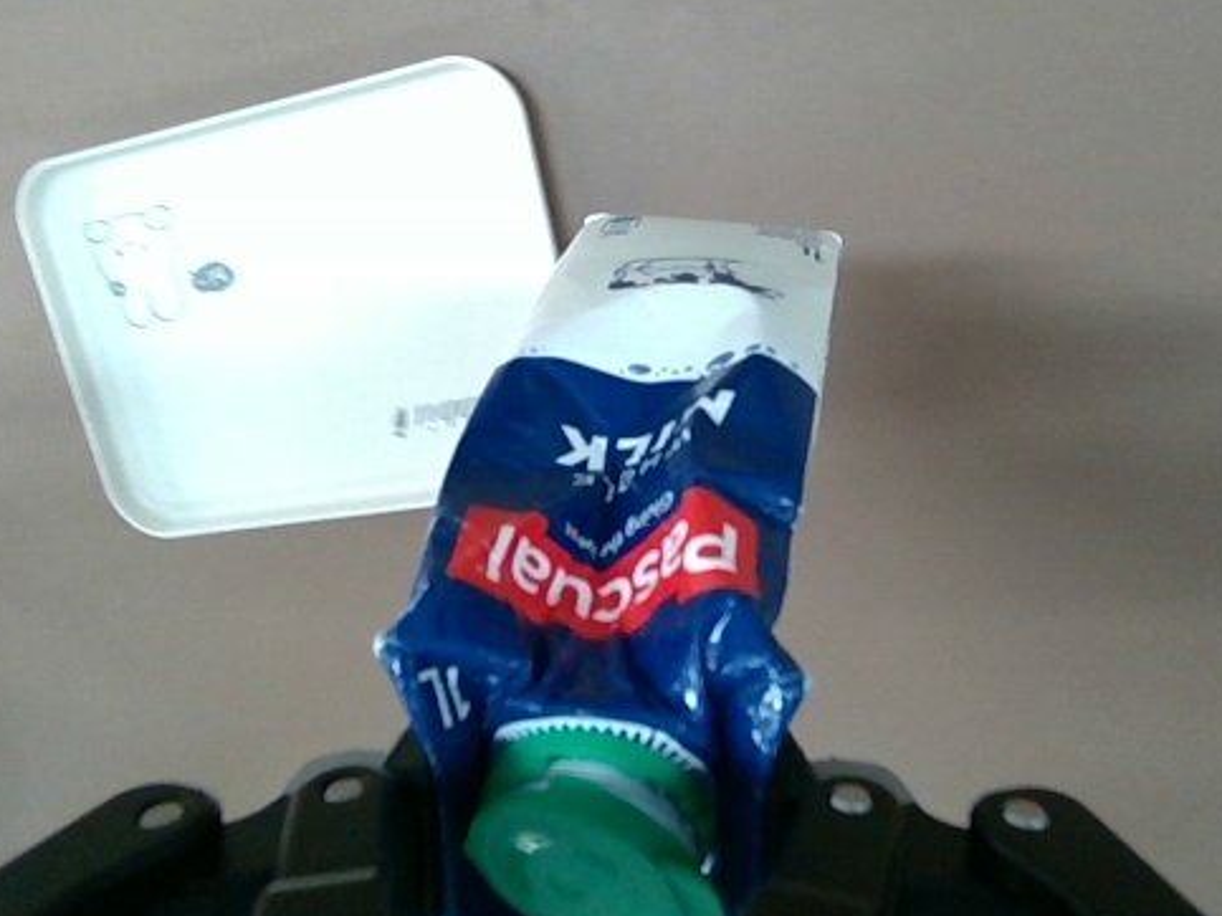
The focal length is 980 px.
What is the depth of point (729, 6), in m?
0.443
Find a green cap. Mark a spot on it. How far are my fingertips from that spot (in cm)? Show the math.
Where the fingertips would meet: at (611, 717), depth ≈ 16.4 cm
Green cap: at (595, 866), depth ≈ 11.4 cm
Ahead = object depth − fingertip depth = 11.4 − 16.4 = -5.0 cm
Right of the fingertips ≈ 0.1 cm
Down from the fingertips ≈ -0.1 cm
Total distance = √(ahead² + right² + down²) = √((-5.0)² + 0.1² + (-0.1)²) = 5.0 cm
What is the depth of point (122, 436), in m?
0.576
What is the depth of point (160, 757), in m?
0.629
